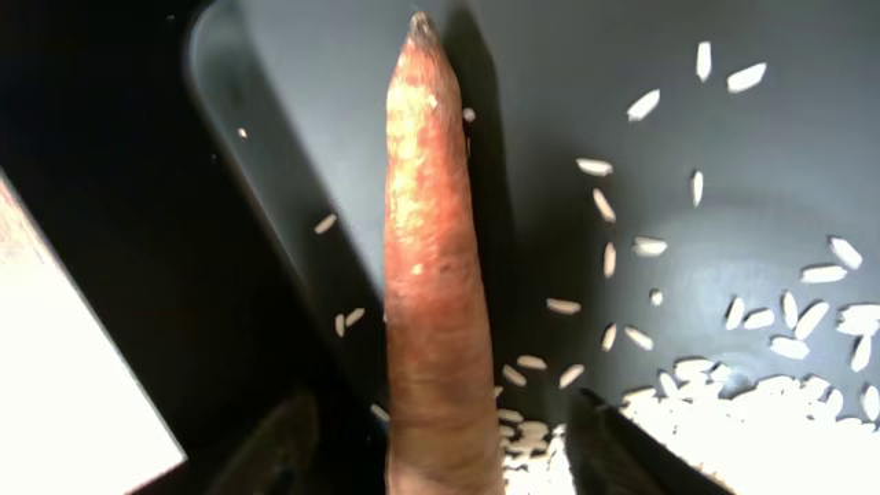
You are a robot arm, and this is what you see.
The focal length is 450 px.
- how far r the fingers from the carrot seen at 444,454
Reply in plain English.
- Right now, the carrot seen at 444,454 is 0.011 m from the gripper tips.
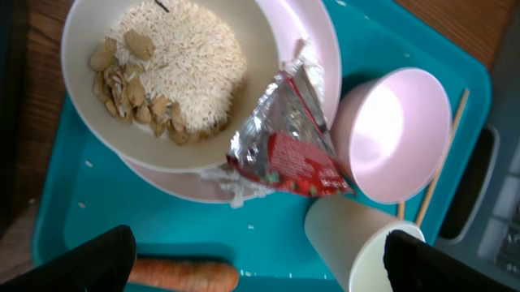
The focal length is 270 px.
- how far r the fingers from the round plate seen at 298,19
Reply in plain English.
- Right now, the round plate seen at 298,19 is 0.173 m from the gripper tips.
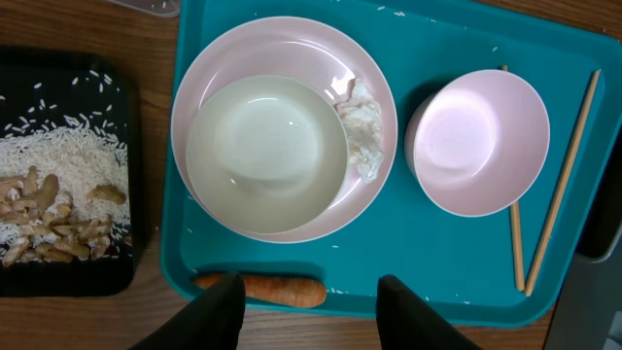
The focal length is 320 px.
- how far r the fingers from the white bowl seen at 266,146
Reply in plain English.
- Right now, the white bowl seen at 266,146 is 0.193 m from the gripper tips.
